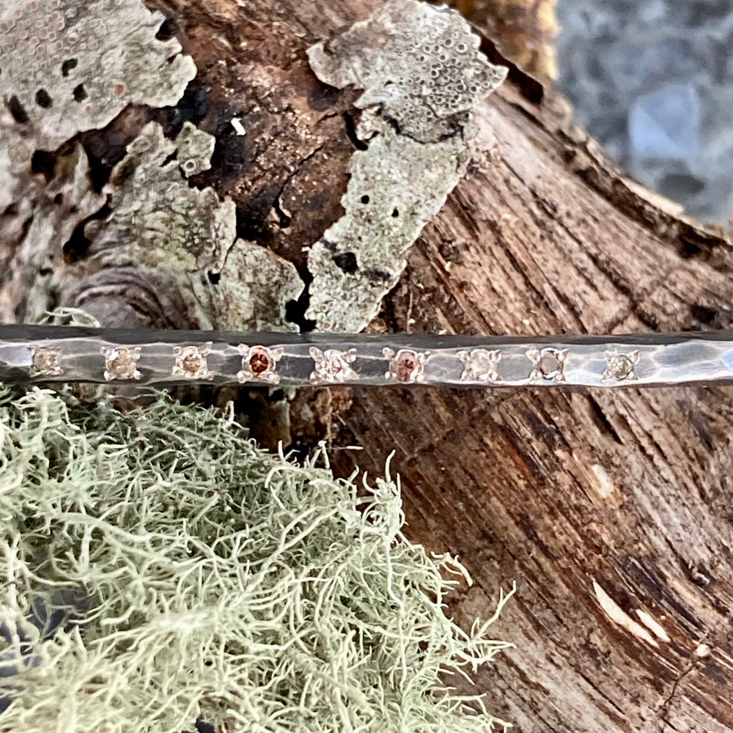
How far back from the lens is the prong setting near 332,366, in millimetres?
69
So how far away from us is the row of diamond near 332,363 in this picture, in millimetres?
69
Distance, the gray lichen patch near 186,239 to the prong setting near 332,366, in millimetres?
14
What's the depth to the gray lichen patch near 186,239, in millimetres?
74
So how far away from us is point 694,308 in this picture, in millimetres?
75
